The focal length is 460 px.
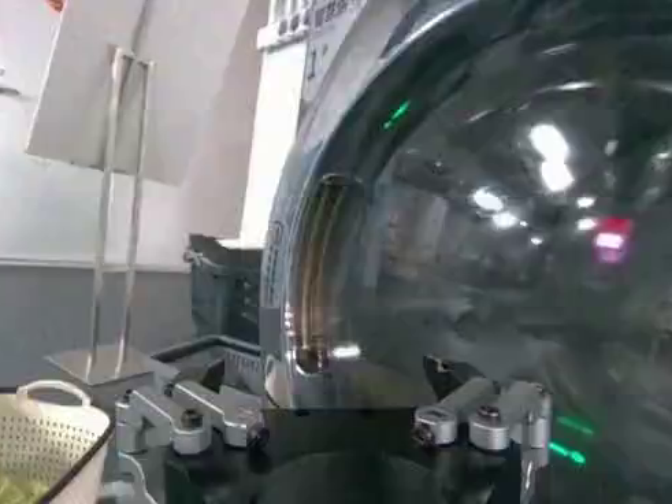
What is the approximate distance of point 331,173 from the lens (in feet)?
1.306

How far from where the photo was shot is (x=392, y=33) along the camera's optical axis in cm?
34.1

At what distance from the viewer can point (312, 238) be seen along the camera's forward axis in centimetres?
41.6

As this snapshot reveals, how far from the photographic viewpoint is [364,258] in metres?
0.428

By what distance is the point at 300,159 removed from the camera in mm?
406

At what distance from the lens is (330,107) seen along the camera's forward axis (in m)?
0.381

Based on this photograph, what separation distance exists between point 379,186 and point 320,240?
0.072 m

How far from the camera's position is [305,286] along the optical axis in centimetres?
41.9

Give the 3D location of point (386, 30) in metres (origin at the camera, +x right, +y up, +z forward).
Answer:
(0.037, 0.165, 0.344)

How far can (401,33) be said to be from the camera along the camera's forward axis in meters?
0.336

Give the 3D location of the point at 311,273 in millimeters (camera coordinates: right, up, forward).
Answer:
(-24, -20, 420)

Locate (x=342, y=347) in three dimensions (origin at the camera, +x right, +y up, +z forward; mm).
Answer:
(6, -89, 424)

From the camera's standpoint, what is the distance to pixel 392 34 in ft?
1.118

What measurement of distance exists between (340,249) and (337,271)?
0.068 ft
